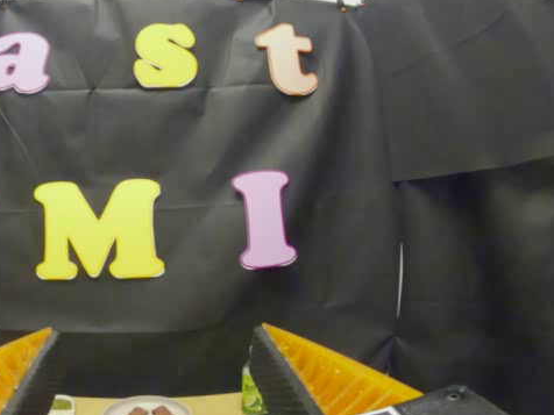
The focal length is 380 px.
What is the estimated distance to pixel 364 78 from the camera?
4.098 feet

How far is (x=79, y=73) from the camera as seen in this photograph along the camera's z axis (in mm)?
910

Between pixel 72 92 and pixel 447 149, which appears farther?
pixel 447 149

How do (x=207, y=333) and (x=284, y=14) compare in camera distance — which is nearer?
(x=207, y=333)

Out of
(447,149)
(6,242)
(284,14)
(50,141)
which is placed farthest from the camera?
(284,14)

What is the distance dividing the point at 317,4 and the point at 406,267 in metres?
1.14

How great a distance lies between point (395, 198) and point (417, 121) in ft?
0.93

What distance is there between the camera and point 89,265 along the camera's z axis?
2.892ft

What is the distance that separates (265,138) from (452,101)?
591mm

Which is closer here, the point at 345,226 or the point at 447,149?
the point at 447,149

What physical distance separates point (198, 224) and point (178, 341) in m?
0.37

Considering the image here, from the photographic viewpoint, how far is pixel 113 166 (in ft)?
3.10

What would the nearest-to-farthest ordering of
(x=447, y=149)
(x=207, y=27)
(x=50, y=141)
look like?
(x=50, y=141)
(x=447, y=149)
(x=207, y=27)

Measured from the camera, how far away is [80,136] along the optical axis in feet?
2.99

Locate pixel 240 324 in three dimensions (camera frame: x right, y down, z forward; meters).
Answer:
(-0.084, 0.370, 0.994)

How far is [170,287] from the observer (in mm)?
945

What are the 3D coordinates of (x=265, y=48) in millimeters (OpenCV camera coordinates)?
(-4, -598, 1153)

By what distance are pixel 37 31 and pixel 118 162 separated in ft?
1.83

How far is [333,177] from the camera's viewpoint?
115.8 centimetres

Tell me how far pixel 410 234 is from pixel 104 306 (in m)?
0.94

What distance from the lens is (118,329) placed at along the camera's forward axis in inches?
34.57

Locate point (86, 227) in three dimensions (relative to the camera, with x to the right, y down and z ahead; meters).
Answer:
(-0.500, 0.065, 0.895)

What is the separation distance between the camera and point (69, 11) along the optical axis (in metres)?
0.89
